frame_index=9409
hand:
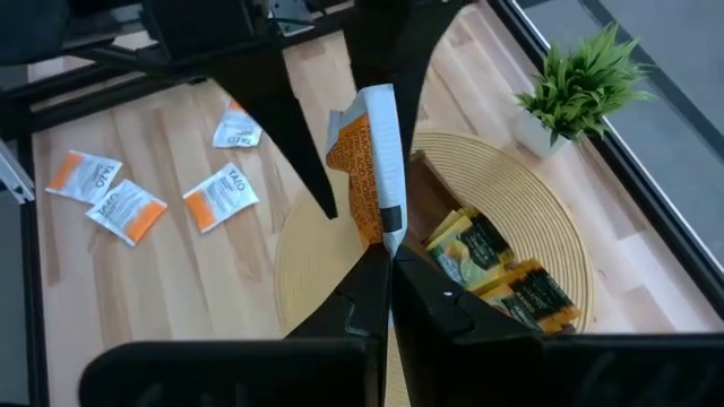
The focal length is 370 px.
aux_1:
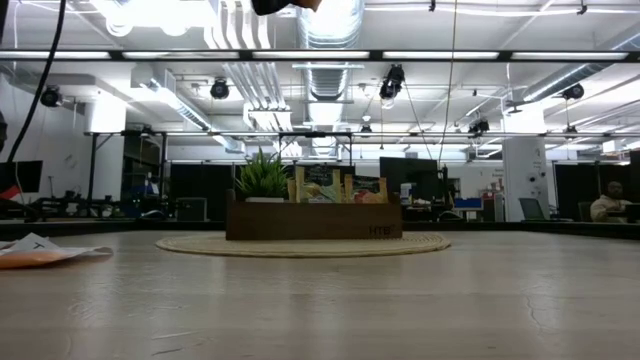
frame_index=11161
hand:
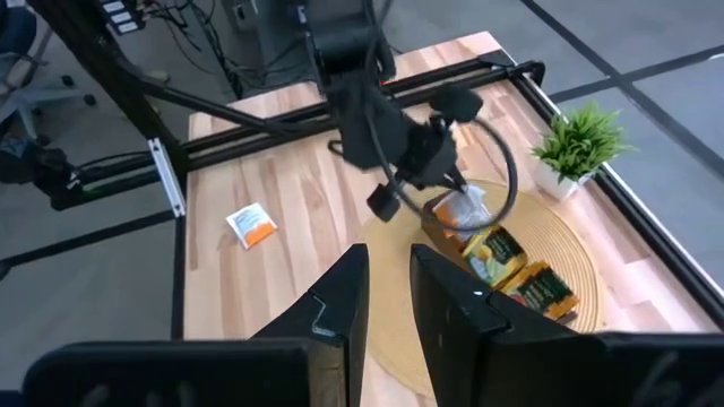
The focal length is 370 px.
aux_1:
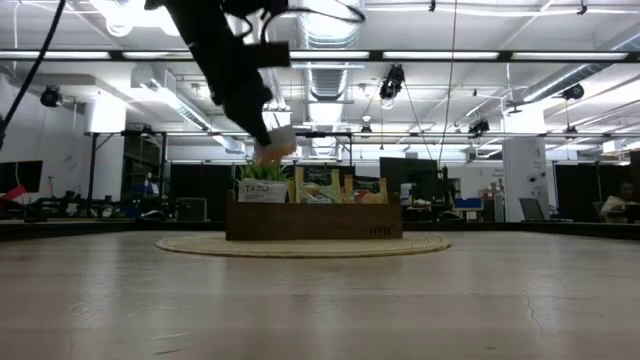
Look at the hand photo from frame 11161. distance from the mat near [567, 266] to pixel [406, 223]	25.3 centimeters
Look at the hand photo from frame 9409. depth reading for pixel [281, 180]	48.7 centimeters
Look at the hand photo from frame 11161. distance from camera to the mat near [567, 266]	54.9 centimeters
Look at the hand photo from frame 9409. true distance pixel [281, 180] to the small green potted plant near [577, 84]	35.9 centimeters
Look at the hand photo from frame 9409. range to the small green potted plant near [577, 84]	37.9 centimeters
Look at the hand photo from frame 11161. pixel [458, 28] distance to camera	238.1 centimeters
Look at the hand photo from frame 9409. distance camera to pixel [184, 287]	44.0 centimeters
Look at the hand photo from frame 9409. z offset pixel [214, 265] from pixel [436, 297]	37.5 centimeters
